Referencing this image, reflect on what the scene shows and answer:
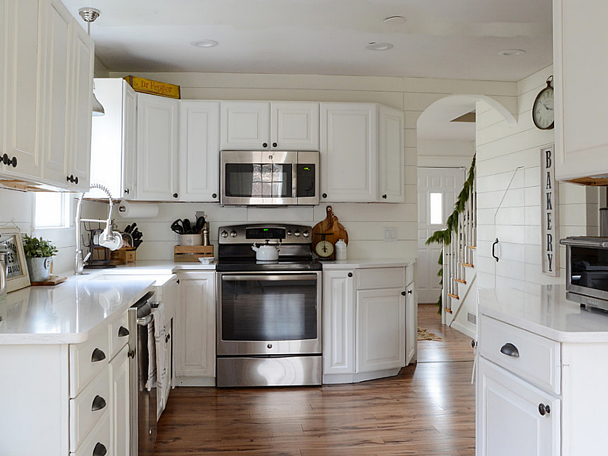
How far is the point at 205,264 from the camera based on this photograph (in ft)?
13.7

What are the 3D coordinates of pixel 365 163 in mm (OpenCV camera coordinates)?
(498, -520, 4472)

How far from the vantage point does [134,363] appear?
247cm

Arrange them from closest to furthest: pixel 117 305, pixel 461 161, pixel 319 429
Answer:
1. pixel 117 305
2. pixel 319 429
3. pixel 461 161

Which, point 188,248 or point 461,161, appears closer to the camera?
point 188,248

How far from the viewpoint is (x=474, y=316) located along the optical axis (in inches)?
230

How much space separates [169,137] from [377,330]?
7.24ft

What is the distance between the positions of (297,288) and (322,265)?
26 centimetres

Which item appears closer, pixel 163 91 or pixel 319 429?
pixel 319 429

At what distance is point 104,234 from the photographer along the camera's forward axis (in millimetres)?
3386

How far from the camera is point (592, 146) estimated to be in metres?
2.05

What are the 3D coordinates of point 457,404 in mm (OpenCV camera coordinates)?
(1037, 1194, 3732)

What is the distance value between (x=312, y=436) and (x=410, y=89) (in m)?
3.06

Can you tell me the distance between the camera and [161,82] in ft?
14.6

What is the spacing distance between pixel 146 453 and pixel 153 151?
2.31 metres

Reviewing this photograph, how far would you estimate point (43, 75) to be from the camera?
86.0 inches

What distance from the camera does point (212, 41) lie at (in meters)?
3.92

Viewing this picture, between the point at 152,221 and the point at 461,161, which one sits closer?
the point at 152,221

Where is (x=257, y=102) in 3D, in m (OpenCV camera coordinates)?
(-0.37, -1.00, 4.42)

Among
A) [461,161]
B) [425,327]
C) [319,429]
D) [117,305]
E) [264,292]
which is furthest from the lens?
[461,161]

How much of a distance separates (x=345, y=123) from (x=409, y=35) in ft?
2.95

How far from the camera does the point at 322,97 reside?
4.78m

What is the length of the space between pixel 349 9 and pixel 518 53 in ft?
5.27
